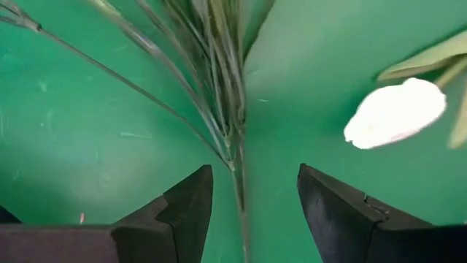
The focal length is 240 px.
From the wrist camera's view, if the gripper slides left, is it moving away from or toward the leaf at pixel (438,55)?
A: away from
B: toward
A

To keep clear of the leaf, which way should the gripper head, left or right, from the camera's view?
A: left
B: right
A

